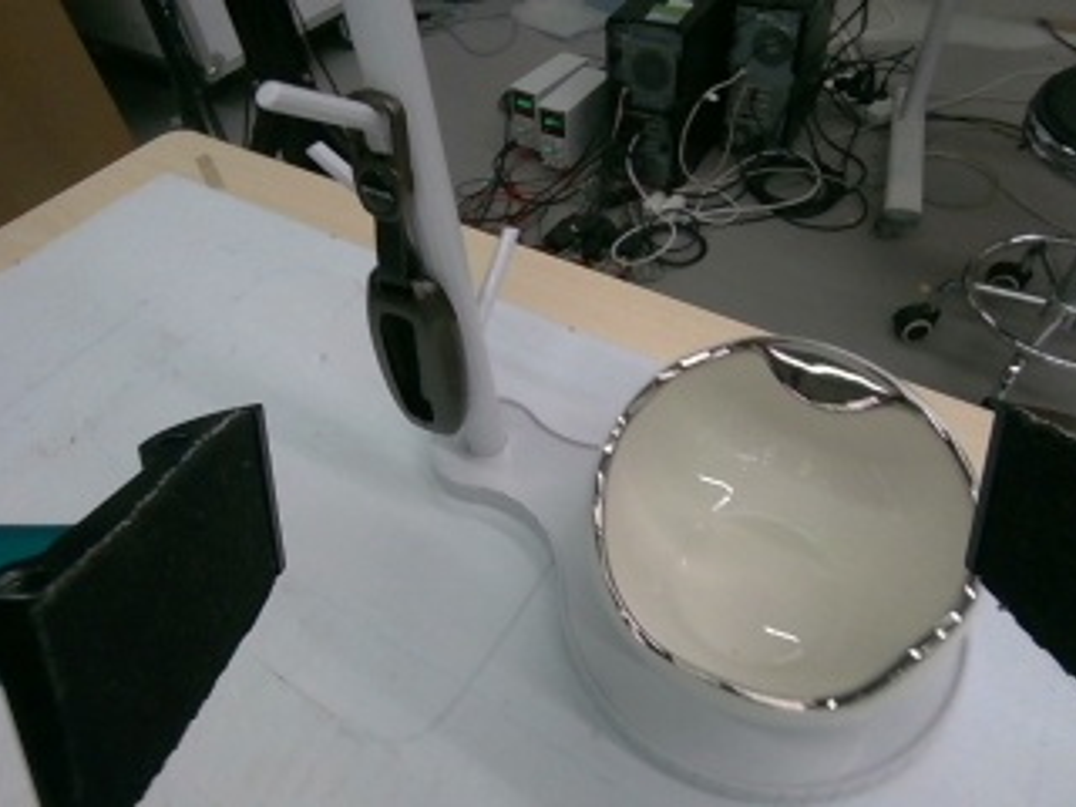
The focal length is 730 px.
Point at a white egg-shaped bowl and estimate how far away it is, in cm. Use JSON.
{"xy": [768, 613], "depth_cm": 29.6}
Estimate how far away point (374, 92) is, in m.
0.227
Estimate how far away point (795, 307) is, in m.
1.381
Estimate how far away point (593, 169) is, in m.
1.683
